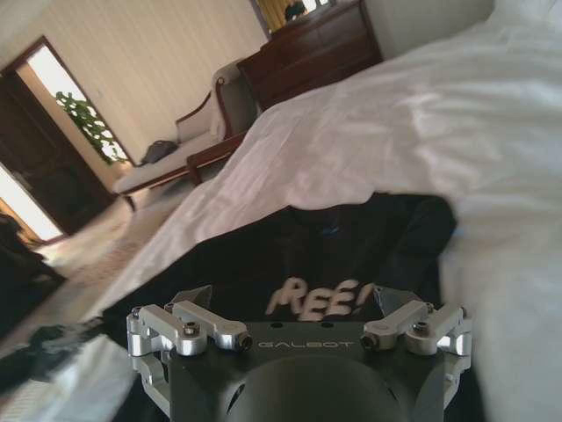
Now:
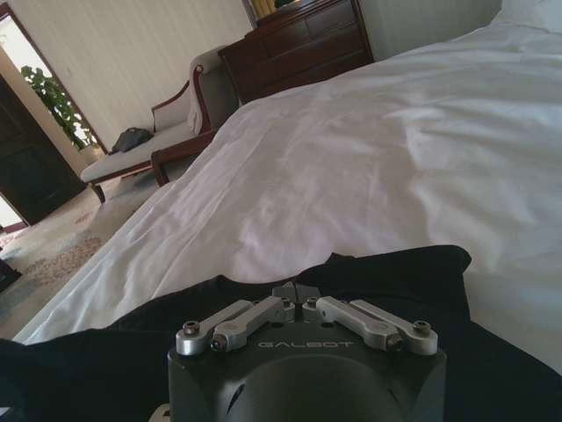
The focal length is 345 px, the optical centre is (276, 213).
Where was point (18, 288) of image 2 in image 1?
[66, 291]
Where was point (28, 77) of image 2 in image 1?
[60, 101]
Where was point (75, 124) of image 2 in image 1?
[102, 142]
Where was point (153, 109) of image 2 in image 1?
[177, 122]
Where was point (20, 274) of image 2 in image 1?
[66, 279]
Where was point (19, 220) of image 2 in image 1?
[59, 233]
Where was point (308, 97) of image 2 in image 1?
[327, 96]
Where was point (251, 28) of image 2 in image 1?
[266, 41]
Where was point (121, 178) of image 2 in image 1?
[150, 189]
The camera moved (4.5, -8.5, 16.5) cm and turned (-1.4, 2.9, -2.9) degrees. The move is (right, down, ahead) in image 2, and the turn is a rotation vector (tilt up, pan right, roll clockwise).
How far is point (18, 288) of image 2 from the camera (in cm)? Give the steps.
Same point in image 1: (66, 291)
Lens distortion: small
Without the rotation = (66, 291) rotated by (1.4, -2.9, 2.9) degrees = (39, 273)
Parallax in x = 39 − 18 = 21 px
Pixels from centre = 39 − 276 = -237 px
Depth = (focal length × move right − pixels from centre × move ahead) / parallax = (345 × 4.5 − (-237) × 16.5) / 21 = (1552.5 − (-3910.5)) / 21 = 5463 / 21 = 260.1 cm
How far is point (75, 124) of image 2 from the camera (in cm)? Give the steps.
Same point in image 1: (102, 142)
Lens distortion: small
Without the rotation = (102, 142) rotated by (1.4, -2.9, 2.9) degrees = (83, 122)
Parallax in x = 83 − 75 = 8 px, too small to triangulate
Depth ≈ 469.7 cm
